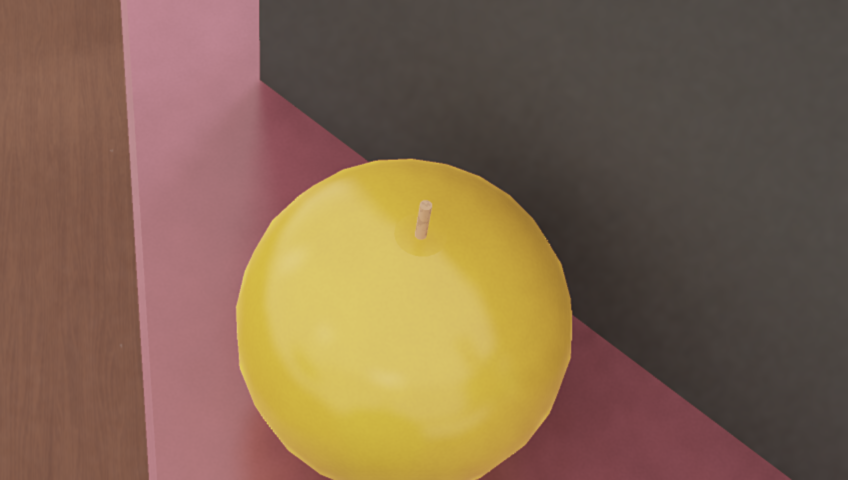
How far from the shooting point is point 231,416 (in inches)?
11.78

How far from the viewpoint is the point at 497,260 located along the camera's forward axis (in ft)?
0.823

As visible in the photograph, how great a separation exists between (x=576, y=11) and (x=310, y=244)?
7.6 centimetres

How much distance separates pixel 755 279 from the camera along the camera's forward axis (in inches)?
10.65

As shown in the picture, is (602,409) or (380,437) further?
(602,409)

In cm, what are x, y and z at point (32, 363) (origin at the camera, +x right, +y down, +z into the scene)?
(-43.1, 13.6, 131.6)

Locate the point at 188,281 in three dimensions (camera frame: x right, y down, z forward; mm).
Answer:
(-63, 11, 321)

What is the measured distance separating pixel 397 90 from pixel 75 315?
111.4 centimetres

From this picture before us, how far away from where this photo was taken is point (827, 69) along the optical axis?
0.224 metres

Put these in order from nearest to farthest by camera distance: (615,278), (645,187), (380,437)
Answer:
(380,437) < (645,187) < (615,278)

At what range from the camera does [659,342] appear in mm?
309

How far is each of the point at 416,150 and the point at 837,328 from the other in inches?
4.89

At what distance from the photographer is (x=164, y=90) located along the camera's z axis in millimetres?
360

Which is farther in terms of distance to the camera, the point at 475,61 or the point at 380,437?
the point at 475,61

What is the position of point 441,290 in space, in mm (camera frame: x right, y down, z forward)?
(4, 10, 244)

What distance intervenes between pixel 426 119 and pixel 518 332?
0.295 ft

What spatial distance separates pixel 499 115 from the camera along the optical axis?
298mm

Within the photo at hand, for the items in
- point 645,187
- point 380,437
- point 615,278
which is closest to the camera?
point 380,437

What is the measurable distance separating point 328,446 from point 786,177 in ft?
0.363

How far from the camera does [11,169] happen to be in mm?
1468

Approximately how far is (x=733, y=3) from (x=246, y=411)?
0.505ft

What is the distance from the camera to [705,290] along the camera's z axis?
0.933 feet
